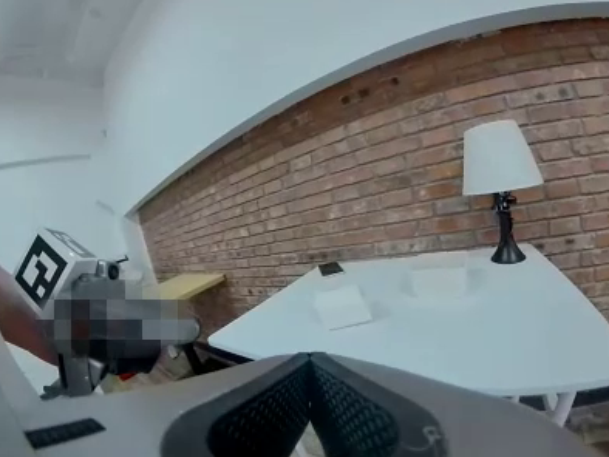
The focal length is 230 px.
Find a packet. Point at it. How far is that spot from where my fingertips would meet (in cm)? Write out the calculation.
Where the fingertips would meet: pixel (297, 357), depth: about 10.7 cm
Packet: pixel (342, 304), depth: about 46.0 cm
Forward = object depth - fingertip depth = 46.0 - 10.7 = 35.3 cm
Right of the fingertips: about 6.7 cm
Down from the fingertips: about 6.2 cm
Straight-line distance = sqrt(forward^2 + right^2 + down^2) = sqrt(35.3^2 + 6.7^2 + 6.2^2) = 36.5 cm
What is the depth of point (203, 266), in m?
1.602
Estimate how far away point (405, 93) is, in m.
0.682
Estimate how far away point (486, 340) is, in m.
0.299
